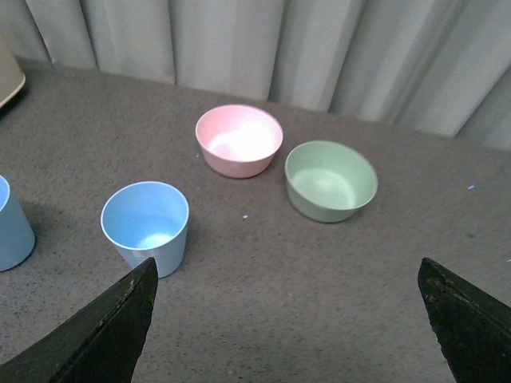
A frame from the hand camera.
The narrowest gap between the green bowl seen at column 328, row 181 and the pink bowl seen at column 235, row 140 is 0.017m.
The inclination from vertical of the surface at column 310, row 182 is 83 deg.
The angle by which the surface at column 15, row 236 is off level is 84 deg.
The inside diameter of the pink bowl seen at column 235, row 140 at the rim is 0.113m.
